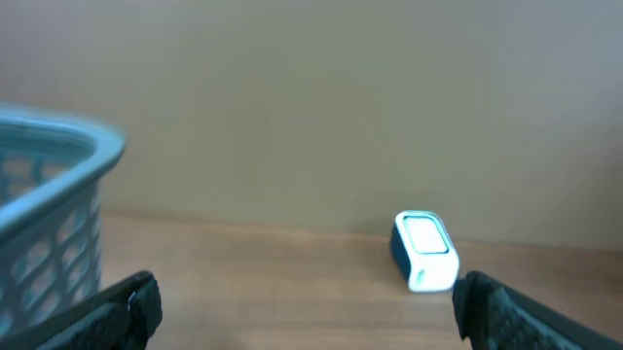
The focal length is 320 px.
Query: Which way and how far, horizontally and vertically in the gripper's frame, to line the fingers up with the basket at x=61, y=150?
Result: 22.3 centimetres left and 2.9 centimetres down
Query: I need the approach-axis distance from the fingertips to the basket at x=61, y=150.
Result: about 18.8 centimetres
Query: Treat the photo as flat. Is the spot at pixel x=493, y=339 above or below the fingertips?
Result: below
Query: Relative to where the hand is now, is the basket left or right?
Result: left
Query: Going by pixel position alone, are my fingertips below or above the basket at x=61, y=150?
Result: below
